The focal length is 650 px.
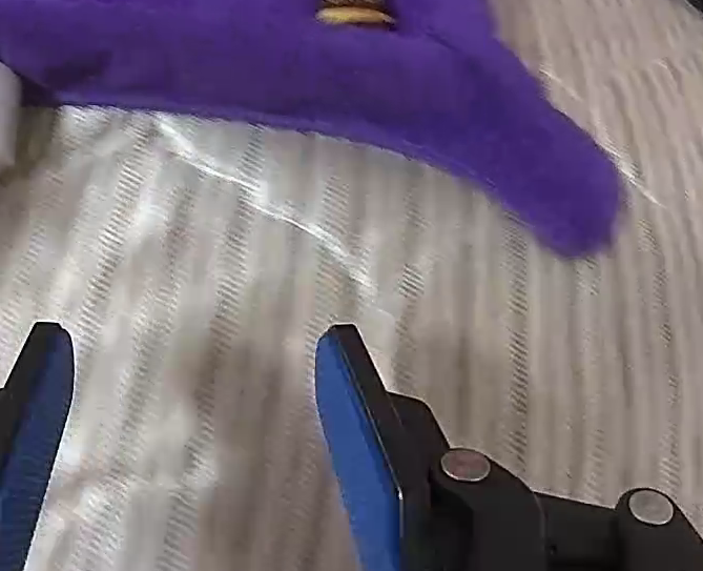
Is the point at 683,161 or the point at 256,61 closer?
the point at 256,61

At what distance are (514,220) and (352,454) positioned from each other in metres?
0.107

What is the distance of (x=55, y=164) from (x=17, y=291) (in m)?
0.043

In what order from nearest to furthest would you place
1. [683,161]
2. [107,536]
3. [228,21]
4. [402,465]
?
[402,465], [107,536], [228,21], [683,161]

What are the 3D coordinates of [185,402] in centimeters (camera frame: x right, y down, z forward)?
(-3.9, 2.9, 15.1)

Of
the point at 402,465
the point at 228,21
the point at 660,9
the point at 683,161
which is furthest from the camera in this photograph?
the point at 660,9

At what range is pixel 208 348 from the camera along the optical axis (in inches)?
6.23

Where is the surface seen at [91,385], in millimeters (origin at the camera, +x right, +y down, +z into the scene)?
(-62, 26, 149)

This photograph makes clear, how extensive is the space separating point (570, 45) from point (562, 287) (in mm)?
103

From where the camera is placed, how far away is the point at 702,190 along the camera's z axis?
200 millimetres

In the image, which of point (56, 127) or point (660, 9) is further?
point (660, 9)

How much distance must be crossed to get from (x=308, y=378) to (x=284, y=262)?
32 mm

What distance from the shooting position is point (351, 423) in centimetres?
9.9

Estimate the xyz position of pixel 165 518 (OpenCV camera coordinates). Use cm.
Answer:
(-4.0, 5.5, 13.8)

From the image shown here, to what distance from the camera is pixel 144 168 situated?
0.583 ft

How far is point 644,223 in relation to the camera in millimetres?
191

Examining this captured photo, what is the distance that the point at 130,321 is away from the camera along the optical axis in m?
0.158

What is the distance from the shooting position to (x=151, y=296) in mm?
162

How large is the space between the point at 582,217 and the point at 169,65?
0.122m

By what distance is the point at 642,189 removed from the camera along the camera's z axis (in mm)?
197

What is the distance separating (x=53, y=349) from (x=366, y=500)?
0.058 meters

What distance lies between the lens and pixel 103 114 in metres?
0.184

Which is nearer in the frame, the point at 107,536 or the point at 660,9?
the point at 107,536
